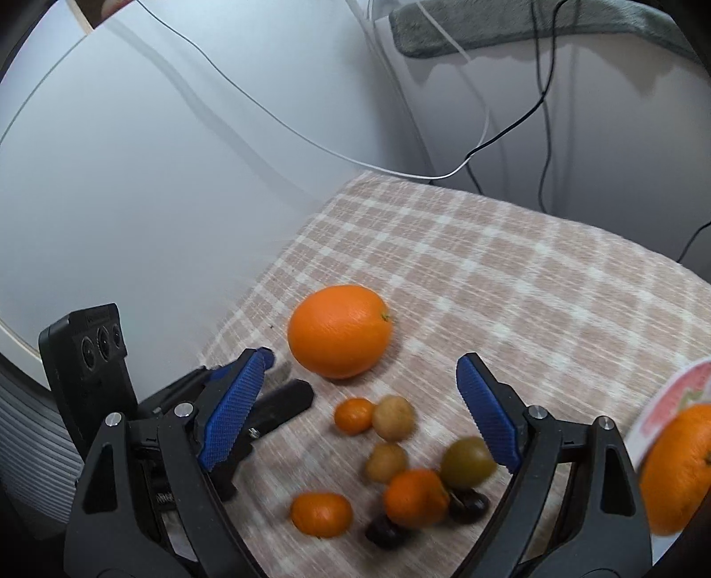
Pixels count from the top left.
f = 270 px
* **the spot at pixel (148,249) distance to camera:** 224 millimeters
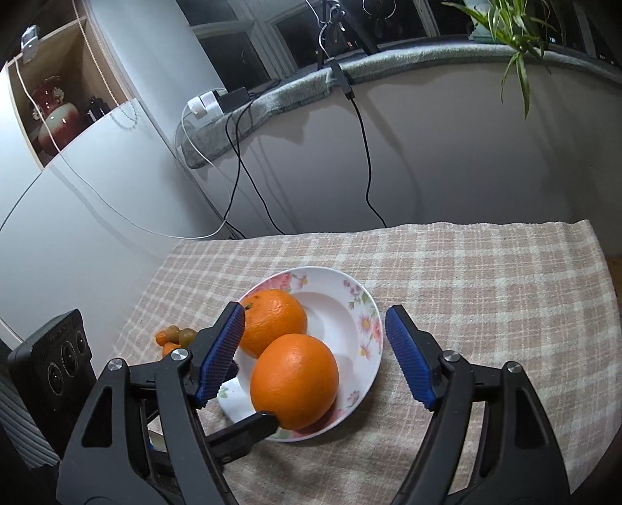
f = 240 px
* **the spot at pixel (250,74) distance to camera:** 852 millimeters
